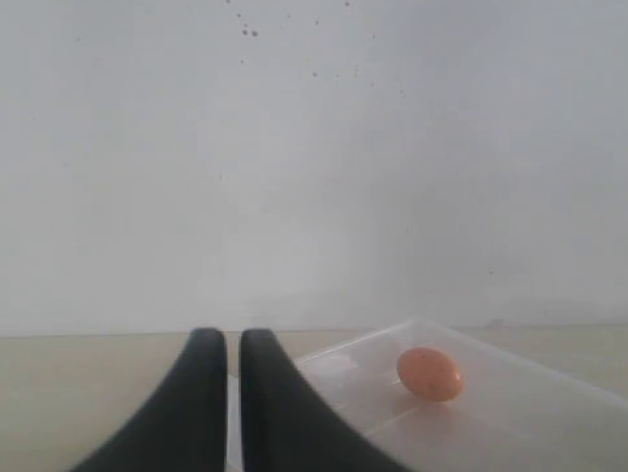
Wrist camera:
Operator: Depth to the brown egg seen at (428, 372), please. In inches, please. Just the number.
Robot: 21.4
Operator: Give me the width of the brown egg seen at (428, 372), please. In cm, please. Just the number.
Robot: 5.3
